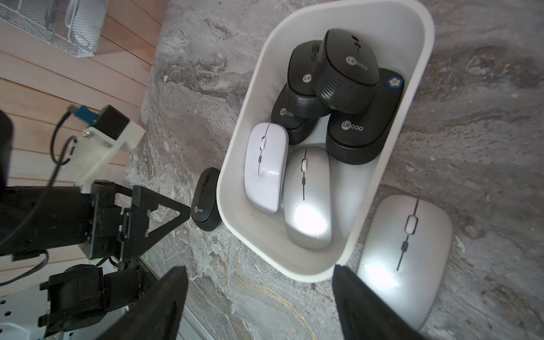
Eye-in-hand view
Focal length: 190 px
<question>Please determine how far apart pixel x=42, y=231 and pixel x=350, y=77 are. Give it in inches. No need to be exact.</question>
<answer>Roughly 11 inches.</answer>
<question>Compare the depth of pixel x=109, y=138 and pixel x=350, y=77; which is closer to the camera?</question>
<answer>Pixel x=350, y=77.</answer>
<question>the depth at pixel x=127, y=242 (inches)? No need to be exact.</question>
<answer>Roughly 7 inches.</answer>
<question>Estimate the distance between the camera and pixel x=110, y=219. Give it in inches. No need to be exact.</question>
<answer>Roughly 7 inches.</answer>
<question>Which object lies further away from the lens, pixel x=42, y=231 or pixel x=137, y=272?</question>
<answer>Pixel x=137, y=272.</answer>
<question>distance camera pixel x=429, y=217
Give it in inches. No need to be exact.</question>
<answer>Roughly 6 inches.</answer>
<question>How far is it from pixel x=127, y=242 over to pixel x=110, y=219 (inches)? No need to be exact.</question>
<answer>Roughly 1 inch.</answer>
